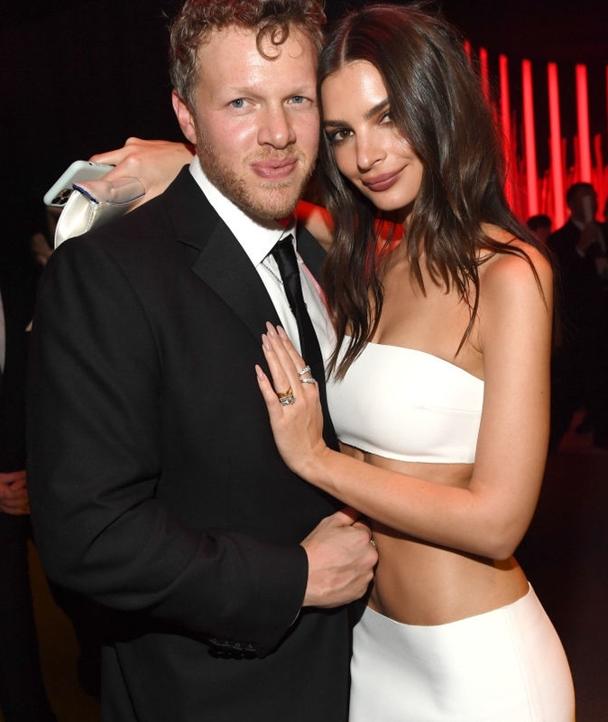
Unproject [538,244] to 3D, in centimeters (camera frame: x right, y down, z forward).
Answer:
(46, -23, 192)

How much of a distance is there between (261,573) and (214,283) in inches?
19.7

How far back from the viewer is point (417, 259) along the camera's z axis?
2.03 meters

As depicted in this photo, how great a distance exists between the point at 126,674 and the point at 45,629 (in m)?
3.13

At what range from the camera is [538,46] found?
382 inches

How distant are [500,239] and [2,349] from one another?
6.12ft

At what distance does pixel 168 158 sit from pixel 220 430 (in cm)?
66

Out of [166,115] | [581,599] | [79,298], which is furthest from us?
[166,115]

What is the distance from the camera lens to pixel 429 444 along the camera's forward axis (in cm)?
189

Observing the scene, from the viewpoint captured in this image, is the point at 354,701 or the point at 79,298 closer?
the point at 79,298

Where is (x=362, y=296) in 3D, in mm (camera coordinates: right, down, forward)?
(126, -139, 2104)

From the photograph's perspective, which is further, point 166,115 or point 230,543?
point 166,115

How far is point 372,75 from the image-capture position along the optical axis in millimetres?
1889

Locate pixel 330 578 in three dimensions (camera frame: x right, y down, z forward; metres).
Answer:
(0.05, 0.38, 1.71)

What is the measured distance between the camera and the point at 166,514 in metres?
1.57

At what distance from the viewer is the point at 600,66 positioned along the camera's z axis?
1163 cm

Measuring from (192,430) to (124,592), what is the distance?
283mm

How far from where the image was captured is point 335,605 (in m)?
1.72

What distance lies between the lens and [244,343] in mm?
1686

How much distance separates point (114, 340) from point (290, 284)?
0.44m

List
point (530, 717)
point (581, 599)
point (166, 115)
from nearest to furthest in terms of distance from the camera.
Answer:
point (530, 717)
point (581, 599)
point (166, 115)

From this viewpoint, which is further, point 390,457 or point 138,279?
point 390,457

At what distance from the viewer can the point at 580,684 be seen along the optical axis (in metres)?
3.74
